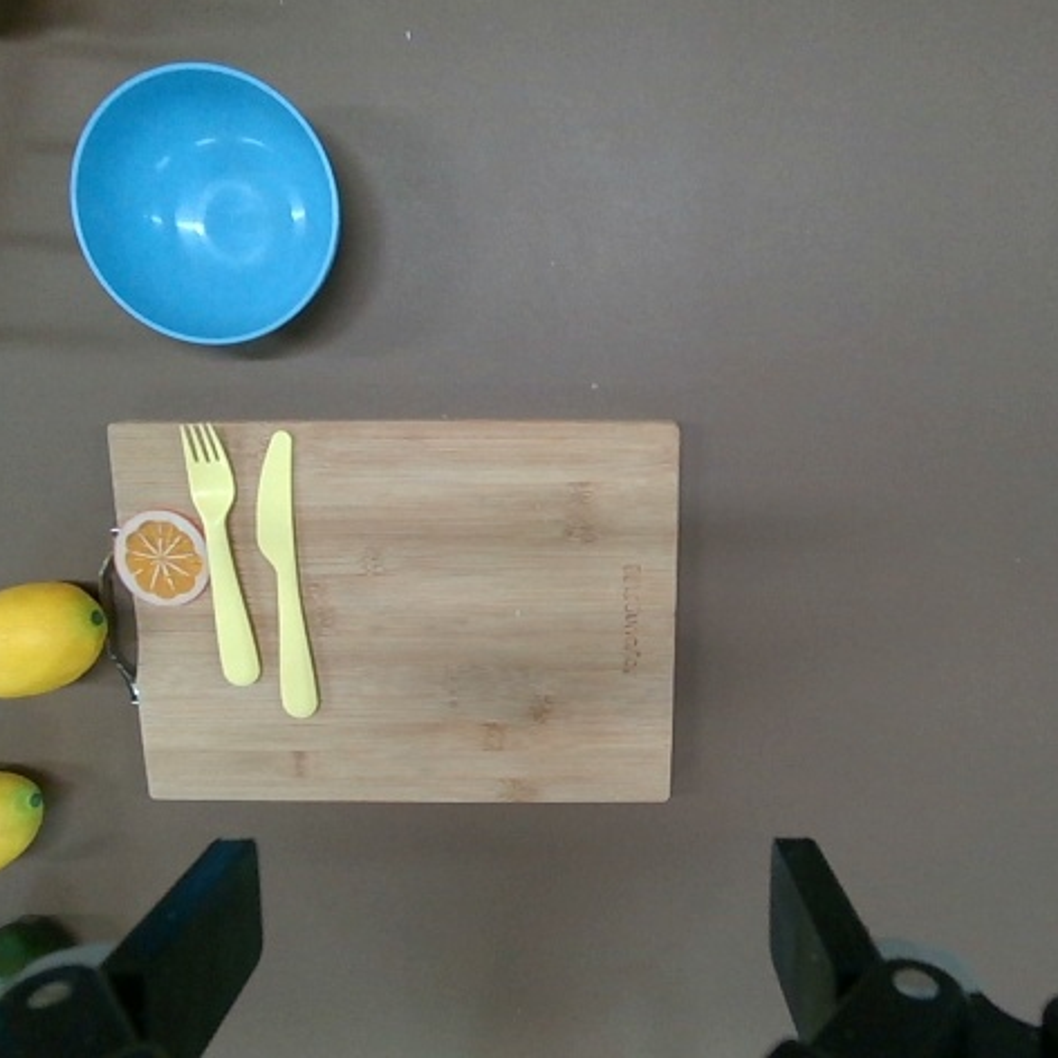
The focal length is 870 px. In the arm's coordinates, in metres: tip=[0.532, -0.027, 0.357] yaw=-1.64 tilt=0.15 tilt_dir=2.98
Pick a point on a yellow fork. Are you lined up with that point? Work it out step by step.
Yellow fork: pixel (223, 554)
Where the gripper would land: (562, 493)
Gap right in the picture ≈ -0.198 m
Gap up in the picture ≈ -0.032 m
Picture right, in the arm's axes = (cos(yaw), sin(yaw)) = (cos(-1.64), sin(-1.64)) = (-0.069, -0.998)
Picture up, in the arm's axes = (-sin(yaw), cos(yaw)) = (0.998, -0.069)
Move = gap right · picture right + gap up · picture up = -0.198 · (-0.069, -0.998) + (-0.032) · (0.998, -0.069) = (-0.018, 0.200) m
Goal = tip + move = (0.532, -0.027) + (-0.018, 0.200) = (0.514, 0.173) m
Distance to move = √((-0.018)² + 0.200²) = 0.201 m
Lined up (within 0.02 m)? 0.201 ≥ 0.02, so no
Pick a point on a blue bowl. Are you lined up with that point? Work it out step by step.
Blue bowl: pixel (205, 202)
Where the gripper would land: (562, 493)
Gap right in the picture ≈ -0.191 m
Gap up in the picture ≈ 0.163 m
Picture right, in the arm's axes = (cos(yaw), sin(yaw)) = (cos(-1.64), sin(-1.64)) = (-0.069, -0.998)
Picture up, in the arm's axes = (-sin(yaw), cos(yaw)) = (0.998, -0.069)
Move = gap right · picture right + gap up · picture up = -0.191 · (-0.069, -0.998) + 0.163 · (0.998, -0.069) = (0.176, 0.179) m
Goal = tip + move = (0.532, -0.027) + (0.176, 0.179) = (0.708, 0.152) m
Distance to move = √(0.176² + 0.179²) = 0.251 m
Lined up (within 0.02 m)? 0.251 ≥ 0.02, so no
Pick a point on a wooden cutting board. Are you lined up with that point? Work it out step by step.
Wooden cutting board: pixel (395, 608)
Where the gripper would land: (562, 493)
Gap right in the picture ≈ -0.101 m
Gap up in the picture ≈ -0.068 m
Picture right, in the arm's axes = (cos(yaw), sin(yaw)) = (cos(-1.64), sin(-1.64)) = (-0.069, -0.998)
Picture up, in the arm's axes = (-sin(yaw), cos(yaw)) = (0.998, -0.069)
Move = gap right · picture right + gap up · picture up = -0.101 · (-0.069, -0.998) + (-0.068) · (0.998, -0.069) = (-0.061, 0.105) m
Goal = tip + move = (0.532, -0.027) + (-0.061, 0.105) = (0.471, 0.078) m
Distance to move = √((-0.061)² + 0.105²) = 0.121 m
Lined up (within 0.02 m)? 0.121 ≥ 0.02, so no
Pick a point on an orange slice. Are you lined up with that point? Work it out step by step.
Orange slice: pixel (164, 559)
Where the gripper would land: (562, 493)
Gap right in the picture ≈ -0.234 m
Gap up in the picture ≈ -0.034 m
Picture right, in the arm's axes = (cos(yaw), sin(yaw)) = (cos(-1.64), sin(-1.64)) = (-0.069, -0.998)
Picture up, in the arm's axes = (-sin(yaw), cos(yaw)) = (0.998, -0.069)
Move = gap right · picture right + gap up · picture up = -0.234 · (-0.069, -0.998) + (-0.034) · (0.998, -0.069) = (-0.018, 0.236) m
Goal = tip + move = (0.532, -0.027) + (-0.018, 0.236) = (0.514, 0.209) m
Distance to move = √((-0.018)² + 0.236²) = 0.237 m
Lined up (within 0.02 m)? 0.237 ≥ 0.02, so no
